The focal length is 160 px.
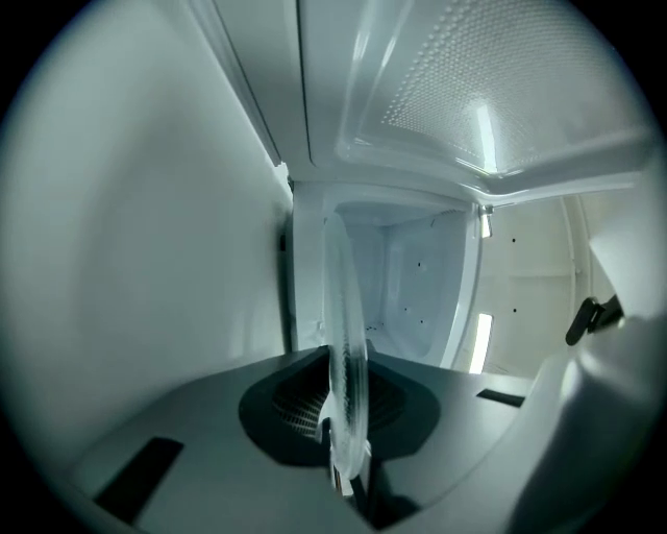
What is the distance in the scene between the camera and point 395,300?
0.39 meters

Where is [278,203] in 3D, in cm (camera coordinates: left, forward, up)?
(5.7, 15.2, 6.7)

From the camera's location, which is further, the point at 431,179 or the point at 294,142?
the point at 431,179

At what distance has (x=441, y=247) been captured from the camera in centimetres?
21.2

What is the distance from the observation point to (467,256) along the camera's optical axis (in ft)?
0.54

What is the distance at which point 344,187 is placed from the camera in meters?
0.14

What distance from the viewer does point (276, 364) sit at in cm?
7.7

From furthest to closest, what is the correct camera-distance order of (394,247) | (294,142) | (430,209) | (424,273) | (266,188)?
(394,247) → (424,273) → (430,209) → (266,188) → (294,142)

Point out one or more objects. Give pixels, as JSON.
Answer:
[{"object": "clear glass turntable plate", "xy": [343, 343]}]

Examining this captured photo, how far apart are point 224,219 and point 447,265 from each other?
25.4 centimetres

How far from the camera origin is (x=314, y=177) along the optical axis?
121 mm

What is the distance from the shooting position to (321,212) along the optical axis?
0.14 meters

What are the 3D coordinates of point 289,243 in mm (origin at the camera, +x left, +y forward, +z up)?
(44, 152, 25)

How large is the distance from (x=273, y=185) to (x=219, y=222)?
9.0cm

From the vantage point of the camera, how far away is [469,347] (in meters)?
0.19

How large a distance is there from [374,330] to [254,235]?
1.328 feet

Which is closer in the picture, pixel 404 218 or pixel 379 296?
pixel 404 218

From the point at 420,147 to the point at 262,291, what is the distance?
157mm
